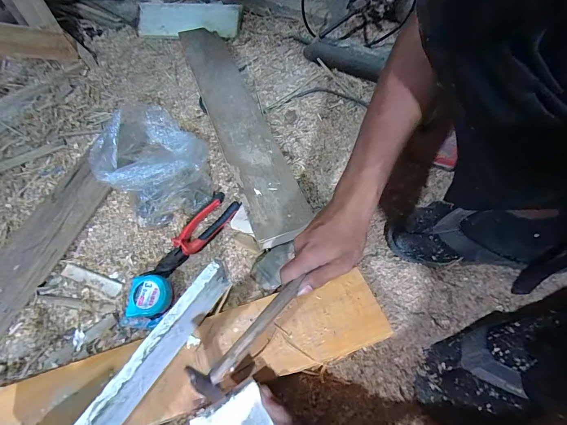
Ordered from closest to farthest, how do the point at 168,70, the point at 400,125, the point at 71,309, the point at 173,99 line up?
1. the point at 400,125
2. the point at 71,309
3. the point at 173,99
4. the point at 168,70

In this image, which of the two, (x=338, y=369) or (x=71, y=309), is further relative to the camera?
(x=71, y=309)

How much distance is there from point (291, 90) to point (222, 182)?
0.854ft

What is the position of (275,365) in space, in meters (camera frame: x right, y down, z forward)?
(-0.010, 0.192, 0.407)

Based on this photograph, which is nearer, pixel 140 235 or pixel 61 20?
pixel 140 235

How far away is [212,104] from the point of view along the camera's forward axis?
2.097ft

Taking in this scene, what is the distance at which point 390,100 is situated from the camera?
36.8 cm

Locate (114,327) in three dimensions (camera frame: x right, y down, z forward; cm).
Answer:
(-24.5, 16.7, 47.0)

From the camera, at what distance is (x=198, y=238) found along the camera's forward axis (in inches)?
19.90

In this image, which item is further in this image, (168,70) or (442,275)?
(168,70)

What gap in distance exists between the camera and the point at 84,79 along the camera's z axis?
0.729m

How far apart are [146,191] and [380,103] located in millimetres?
368

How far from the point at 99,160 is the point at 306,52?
47.7cm

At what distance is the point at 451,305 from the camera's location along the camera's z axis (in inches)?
18.88

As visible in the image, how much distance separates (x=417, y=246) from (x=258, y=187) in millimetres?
270

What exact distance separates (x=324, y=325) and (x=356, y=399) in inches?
4.08

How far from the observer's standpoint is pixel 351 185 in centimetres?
38.1

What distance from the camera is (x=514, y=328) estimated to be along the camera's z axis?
41.1 cm

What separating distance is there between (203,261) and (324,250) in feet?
0.729

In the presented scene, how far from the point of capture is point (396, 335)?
0.454m

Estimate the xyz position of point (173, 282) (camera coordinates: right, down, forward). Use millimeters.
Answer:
(-169, 107, 497)

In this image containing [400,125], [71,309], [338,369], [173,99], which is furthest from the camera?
[173,99]

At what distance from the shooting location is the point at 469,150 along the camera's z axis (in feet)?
1.072
